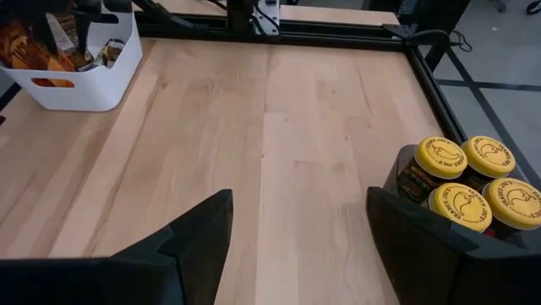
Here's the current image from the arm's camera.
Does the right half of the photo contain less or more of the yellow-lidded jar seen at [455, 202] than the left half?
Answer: more
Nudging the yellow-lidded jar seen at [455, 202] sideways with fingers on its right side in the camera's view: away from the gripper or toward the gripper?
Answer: toward the gripper
